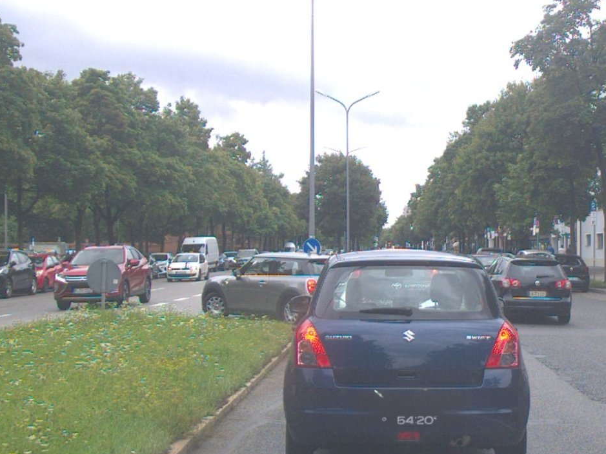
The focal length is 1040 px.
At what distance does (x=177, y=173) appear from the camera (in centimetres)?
6506

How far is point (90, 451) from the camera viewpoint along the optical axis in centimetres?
642

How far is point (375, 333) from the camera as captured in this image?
671 cm

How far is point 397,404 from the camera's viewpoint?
660 cm

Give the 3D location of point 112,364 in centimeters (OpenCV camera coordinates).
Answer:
(-198, 138, 1118)

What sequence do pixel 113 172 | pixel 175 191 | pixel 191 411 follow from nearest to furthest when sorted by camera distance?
pixel 191 411 → pixel 113 172 → pixel 175 191

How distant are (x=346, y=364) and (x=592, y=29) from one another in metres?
37.5

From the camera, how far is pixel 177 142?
68085mm

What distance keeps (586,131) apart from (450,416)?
3472 centimetres

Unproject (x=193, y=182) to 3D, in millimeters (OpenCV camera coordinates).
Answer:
(-8220, -3185, 80317)

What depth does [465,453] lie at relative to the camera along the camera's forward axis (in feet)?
25.0

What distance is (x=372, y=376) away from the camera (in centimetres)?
667

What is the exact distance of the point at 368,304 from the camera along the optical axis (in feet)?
23.4

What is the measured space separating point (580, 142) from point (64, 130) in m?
23.2

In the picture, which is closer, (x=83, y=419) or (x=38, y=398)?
(x=83, y=419)

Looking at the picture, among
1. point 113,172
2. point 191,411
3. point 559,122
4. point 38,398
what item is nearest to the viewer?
point 191,411

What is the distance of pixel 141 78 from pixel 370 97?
14341 mm

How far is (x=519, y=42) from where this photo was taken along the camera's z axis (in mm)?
40061

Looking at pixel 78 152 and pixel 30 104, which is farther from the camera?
pixel 78 152

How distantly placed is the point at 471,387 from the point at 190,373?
14.0ft

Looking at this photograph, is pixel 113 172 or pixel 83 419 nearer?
pixel 83 419

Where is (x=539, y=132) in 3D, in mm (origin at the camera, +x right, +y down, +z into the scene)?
(9434, -3631, 41095)

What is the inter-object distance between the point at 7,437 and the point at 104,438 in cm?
94
